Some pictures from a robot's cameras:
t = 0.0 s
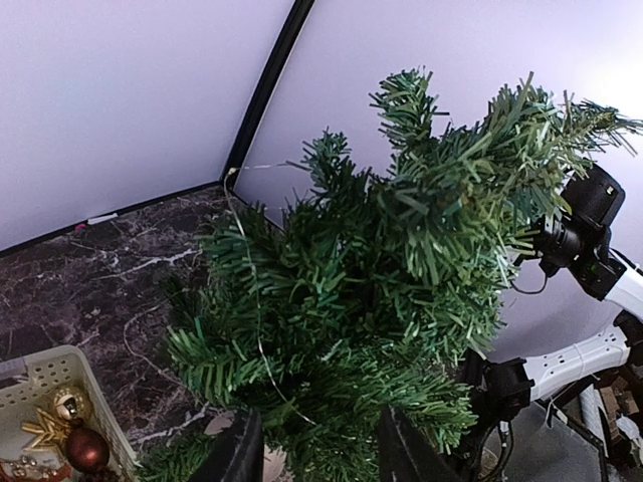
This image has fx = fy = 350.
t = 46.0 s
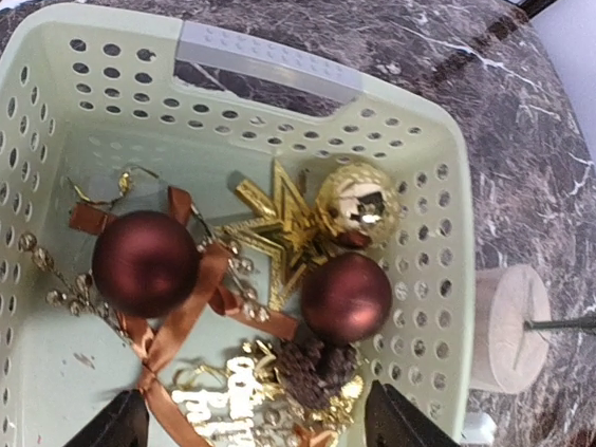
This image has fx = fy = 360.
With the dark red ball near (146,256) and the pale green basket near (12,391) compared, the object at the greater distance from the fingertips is the pale green basket.
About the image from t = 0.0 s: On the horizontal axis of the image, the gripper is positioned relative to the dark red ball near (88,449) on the right.
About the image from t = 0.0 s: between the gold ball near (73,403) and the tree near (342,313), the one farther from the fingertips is the gold ball.
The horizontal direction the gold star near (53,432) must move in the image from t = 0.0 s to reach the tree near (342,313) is right.
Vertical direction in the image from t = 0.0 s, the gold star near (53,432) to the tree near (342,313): up.
